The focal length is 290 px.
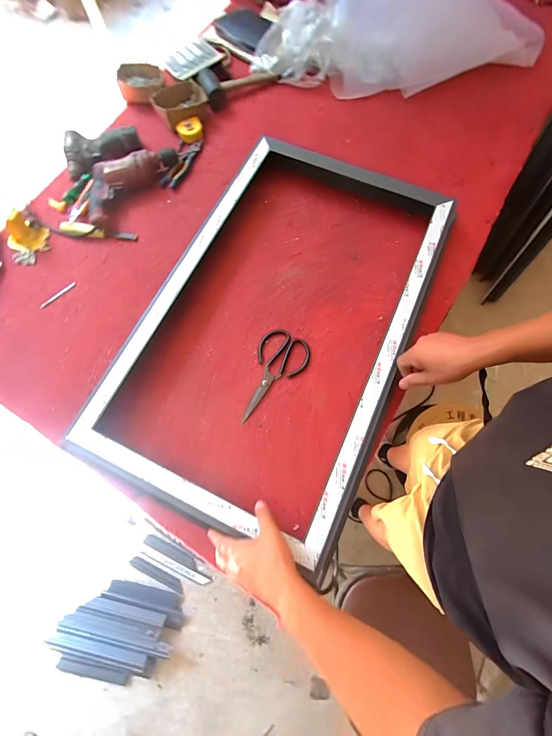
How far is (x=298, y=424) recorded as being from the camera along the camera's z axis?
61.7 centimetres

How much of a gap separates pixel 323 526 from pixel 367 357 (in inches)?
13.99

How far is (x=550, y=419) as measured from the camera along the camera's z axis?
26.7 cm

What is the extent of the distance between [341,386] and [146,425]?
0.42m

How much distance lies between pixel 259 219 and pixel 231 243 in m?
0.12

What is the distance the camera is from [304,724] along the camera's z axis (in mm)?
1105

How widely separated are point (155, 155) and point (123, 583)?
5.130 ft

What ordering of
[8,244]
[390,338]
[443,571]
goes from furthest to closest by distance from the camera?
[8,244] > [390,338] > [443,571]

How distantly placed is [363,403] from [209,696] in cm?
137.9

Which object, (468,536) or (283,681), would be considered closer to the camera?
(468,536)

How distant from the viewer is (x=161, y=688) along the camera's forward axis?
3.684 feet

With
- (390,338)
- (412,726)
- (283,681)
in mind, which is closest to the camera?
(412,726)

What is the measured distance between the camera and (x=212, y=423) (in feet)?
2.03

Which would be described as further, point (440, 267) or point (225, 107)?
point (225, 107)

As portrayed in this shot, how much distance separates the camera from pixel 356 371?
2.128 ft

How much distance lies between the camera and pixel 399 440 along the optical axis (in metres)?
1.30

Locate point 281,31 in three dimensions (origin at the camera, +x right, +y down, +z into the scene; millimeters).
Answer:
(18, -1146, 993)

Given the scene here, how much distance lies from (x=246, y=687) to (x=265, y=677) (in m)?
0.09

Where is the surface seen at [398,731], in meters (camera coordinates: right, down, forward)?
(0.111, 0.331, 0.266)

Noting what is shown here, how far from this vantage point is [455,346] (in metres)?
0.49

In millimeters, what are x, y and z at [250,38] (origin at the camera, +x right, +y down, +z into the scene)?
(-92, -1195, 1058)

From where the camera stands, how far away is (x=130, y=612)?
1.15 metres

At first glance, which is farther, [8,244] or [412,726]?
[8,244]
